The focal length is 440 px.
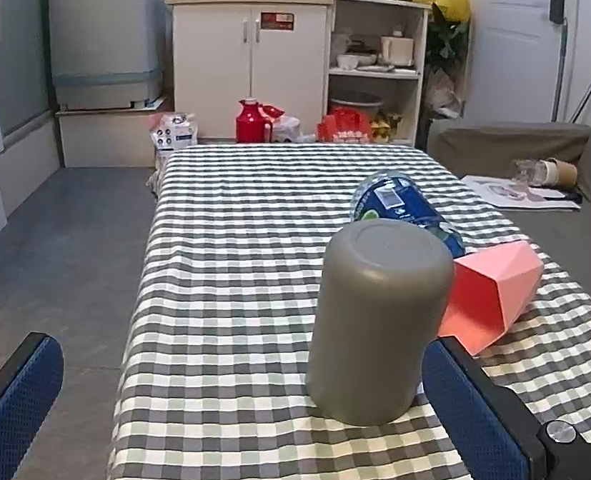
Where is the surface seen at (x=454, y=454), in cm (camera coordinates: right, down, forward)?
(9.3, 12.1, 21.6)

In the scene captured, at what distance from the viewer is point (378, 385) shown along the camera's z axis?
0.221 m

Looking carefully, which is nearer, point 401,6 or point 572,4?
point 572,4

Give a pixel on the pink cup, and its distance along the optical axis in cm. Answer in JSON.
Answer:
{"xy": [490, 296], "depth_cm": 27.5}

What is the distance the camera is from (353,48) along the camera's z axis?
2.068 metres

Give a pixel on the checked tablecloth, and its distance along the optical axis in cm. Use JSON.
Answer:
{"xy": [257, 473], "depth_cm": 20.4}

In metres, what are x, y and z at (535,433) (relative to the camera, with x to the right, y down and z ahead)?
(0.047, 0.037, 0.070)

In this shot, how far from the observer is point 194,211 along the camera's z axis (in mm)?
453

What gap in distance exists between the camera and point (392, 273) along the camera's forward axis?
0.645ft

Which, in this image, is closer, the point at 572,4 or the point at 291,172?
the point at 291,172

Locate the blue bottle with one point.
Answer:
(404, 210)

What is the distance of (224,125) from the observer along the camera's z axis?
198.6 centimetres

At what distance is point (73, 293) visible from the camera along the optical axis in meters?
1.109

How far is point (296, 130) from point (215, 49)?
0.527m

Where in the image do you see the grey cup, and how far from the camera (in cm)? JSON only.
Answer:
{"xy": [377, 321], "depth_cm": 20.0}

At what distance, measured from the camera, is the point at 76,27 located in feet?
5.272

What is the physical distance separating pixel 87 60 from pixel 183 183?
5.225ft

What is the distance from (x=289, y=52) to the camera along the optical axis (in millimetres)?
1854

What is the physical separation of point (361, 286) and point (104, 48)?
1.912 meters

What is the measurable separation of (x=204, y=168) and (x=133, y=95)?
4.869 ft

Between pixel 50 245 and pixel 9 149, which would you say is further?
pixel 9 149
